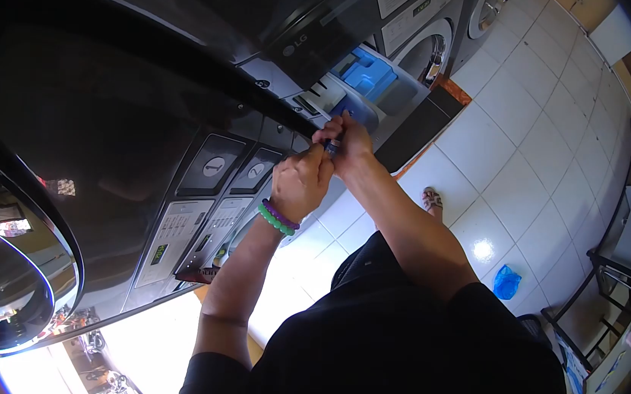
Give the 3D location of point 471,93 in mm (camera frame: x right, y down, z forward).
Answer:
(901, -607, 1037)

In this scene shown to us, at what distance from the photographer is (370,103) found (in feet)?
1.290

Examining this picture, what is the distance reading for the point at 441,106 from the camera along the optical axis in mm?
309

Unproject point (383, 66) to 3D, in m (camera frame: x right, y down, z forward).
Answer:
(0.125, -0.243, 0.372)

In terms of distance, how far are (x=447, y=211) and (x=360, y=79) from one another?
3.318 ft

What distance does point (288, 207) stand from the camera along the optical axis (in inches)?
11.98

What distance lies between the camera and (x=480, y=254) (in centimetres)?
105.9

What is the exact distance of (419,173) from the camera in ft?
3.825

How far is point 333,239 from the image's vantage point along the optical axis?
134.1 cm

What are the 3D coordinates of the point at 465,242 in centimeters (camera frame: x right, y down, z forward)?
(83.5, 25.0, 109.0)

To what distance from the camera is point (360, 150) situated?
0.313 metres

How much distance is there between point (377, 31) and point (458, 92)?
109.3 centimetres

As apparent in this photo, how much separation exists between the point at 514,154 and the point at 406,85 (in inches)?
44.67

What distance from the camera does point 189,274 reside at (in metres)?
0.516

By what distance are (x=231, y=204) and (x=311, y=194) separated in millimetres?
234

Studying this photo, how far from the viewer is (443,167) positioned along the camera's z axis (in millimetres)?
1114

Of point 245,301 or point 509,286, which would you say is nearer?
point 245,301

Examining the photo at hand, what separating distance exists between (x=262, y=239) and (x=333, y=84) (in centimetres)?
31.5

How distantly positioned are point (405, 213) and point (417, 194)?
993mm
